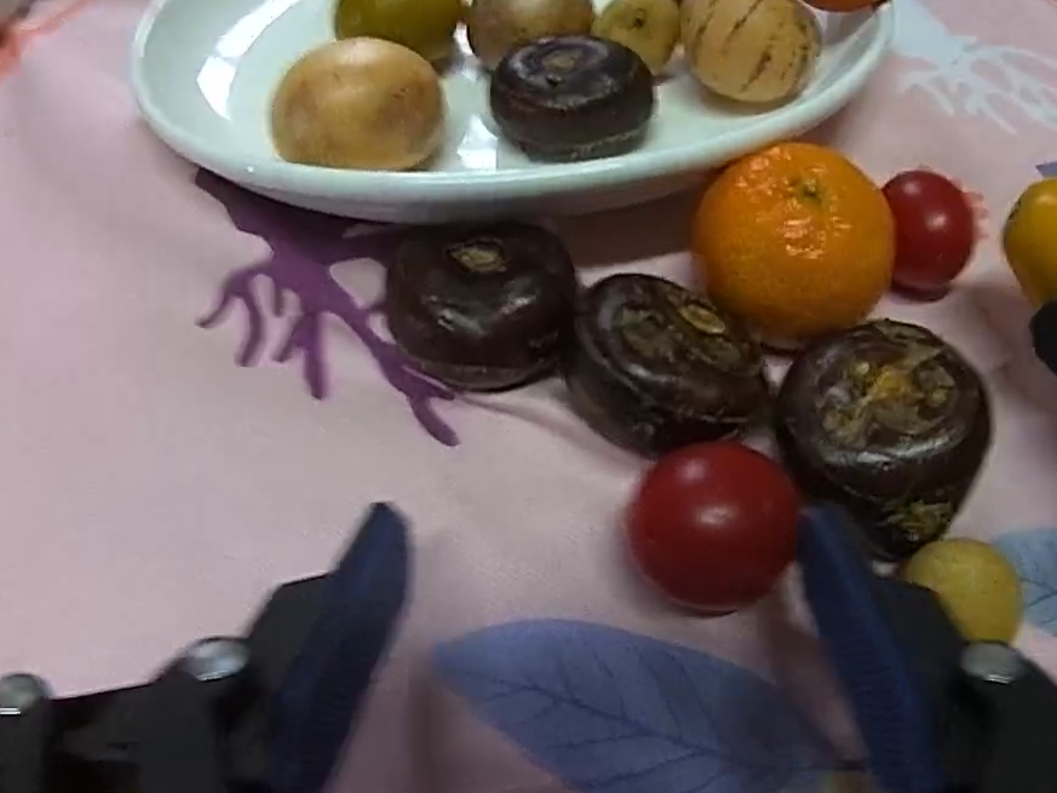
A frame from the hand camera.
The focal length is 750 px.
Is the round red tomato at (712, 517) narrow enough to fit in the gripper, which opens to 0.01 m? no
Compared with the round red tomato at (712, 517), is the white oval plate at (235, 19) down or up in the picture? up
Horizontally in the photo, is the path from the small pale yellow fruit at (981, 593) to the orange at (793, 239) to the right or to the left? left
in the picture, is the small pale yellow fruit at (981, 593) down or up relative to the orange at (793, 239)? down
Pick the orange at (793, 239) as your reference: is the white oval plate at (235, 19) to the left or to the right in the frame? left
